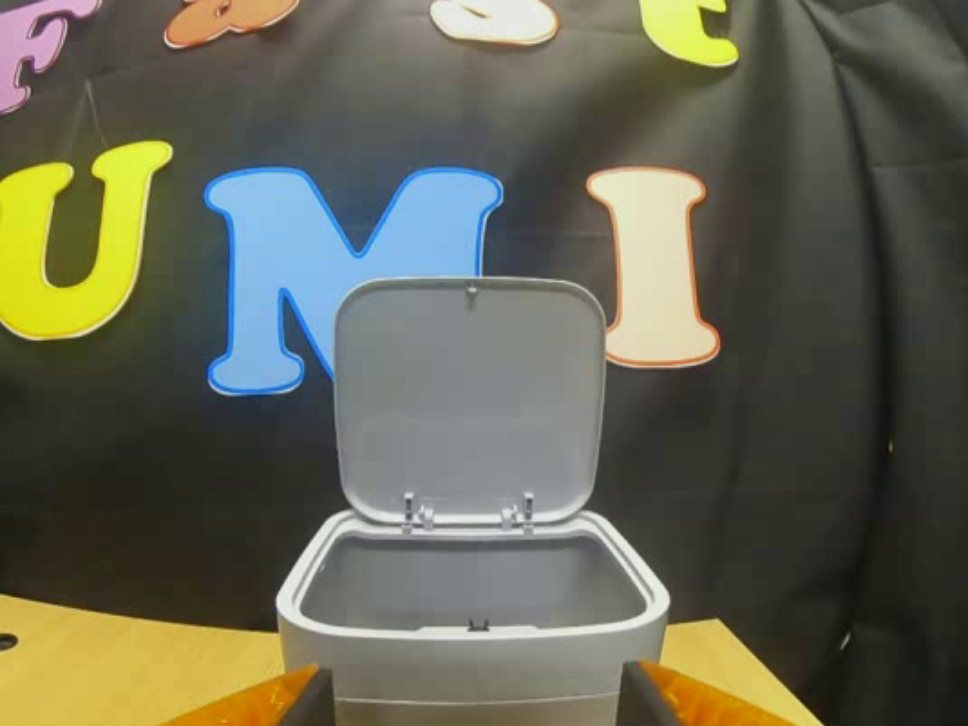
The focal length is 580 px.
**Question:** Would you say the lid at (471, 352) is wider than 30 cm?
**Answer:** nope

**Question:** To head to the lid, should the grey desktop bin at (471, 601) move down or up in the image?
**Answer:** up

